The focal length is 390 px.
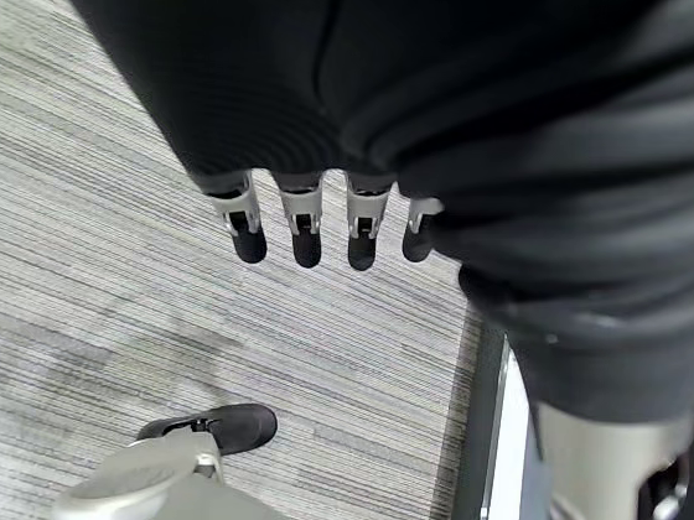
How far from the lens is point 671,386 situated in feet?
0.19

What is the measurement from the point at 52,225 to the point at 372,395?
53.6 centimetres

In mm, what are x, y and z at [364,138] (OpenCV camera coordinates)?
(3, -22, 73)

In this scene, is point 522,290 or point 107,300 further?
point 107,300

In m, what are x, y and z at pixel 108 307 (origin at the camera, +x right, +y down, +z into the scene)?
(-0.333, 0.068, 0.550)

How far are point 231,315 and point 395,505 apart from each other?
1.362 feet

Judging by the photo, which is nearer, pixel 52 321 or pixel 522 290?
pixel 522 290

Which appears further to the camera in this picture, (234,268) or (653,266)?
(234,268)

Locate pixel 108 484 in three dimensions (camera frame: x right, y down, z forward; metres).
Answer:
(-0.147, 0.139, 0.232)

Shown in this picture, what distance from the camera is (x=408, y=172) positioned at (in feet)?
0.24

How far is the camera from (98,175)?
0.59 m

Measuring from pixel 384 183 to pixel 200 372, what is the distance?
20.42 inches

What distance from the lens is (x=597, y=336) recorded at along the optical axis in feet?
0.19

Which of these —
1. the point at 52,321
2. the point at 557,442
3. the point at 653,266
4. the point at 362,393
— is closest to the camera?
the point at 653,266

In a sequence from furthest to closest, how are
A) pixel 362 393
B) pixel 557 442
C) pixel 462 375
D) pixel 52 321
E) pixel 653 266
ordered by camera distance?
pixel 462 375 → pixel 362 393 → pixel 52 321 → pixel 557 442 → pixel 653 266

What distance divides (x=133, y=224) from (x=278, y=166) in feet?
1.88

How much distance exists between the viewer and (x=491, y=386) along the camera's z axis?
0.62 m

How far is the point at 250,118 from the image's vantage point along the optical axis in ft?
0.27

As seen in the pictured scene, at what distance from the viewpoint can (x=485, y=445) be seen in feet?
1.86

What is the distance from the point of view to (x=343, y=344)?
2.126 feet

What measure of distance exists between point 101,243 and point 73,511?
1.453ft

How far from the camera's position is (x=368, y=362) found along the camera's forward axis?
25.80 inches

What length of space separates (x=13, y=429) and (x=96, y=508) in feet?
1.31
